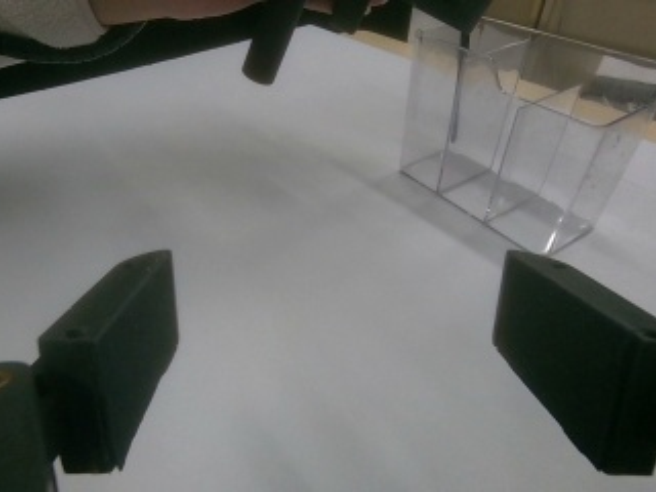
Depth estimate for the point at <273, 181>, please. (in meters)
approximately 0.338 m
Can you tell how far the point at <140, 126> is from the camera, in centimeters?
approximately 40.0 cm
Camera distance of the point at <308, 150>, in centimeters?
approximately 37.2 cm
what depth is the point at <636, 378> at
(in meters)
approximately 0.071 m
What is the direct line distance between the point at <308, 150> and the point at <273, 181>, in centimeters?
approximately 5.2 cm
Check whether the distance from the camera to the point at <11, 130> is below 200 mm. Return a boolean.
false
